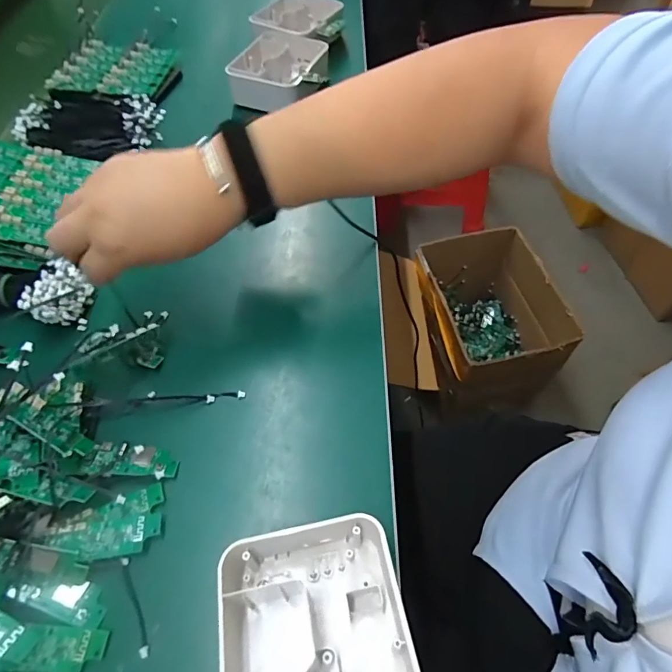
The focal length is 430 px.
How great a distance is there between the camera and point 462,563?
17.52 inches

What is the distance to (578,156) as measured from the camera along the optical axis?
9.94 inches

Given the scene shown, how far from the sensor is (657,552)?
0.22 meters

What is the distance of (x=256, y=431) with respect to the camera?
33.6 centimetres

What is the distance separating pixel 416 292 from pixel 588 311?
2.024 feet

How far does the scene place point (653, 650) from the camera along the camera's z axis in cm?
19.7

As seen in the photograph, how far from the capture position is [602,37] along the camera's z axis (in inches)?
9.19

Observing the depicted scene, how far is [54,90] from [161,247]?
1.489ft

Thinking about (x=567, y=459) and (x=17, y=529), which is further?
(x=567, y=459)

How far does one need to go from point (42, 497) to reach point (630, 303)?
1.38m

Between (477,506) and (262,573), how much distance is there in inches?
11.73

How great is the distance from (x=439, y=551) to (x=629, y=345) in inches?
42.99

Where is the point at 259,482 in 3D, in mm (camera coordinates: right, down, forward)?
(-55, 106, 314)

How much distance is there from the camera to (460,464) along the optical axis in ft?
1.72

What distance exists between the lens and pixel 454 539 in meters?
0.46

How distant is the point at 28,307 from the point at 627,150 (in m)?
0.43

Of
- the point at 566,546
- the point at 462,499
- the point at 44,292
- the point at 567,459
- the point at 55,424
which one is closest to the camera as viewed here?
the point at 566,546

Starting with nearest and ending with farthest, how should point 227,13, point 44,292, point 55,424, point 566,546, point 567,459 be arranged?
point 566,546, point 55,424, point 44,292, point 567,459, point 227,13

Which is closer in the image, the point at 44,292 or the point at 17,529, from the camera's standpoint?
the point at 17,529

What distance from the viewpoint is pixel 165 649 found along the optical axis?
0.864 feet

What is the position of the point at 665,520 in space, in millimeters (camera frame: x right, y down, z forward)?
(171, 96, 222)

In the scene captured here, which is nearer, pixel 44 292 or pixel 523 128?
pixel 523 128

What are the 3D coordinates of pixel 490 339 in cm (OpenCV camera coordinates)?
(37.7, 0.9, 104.9)
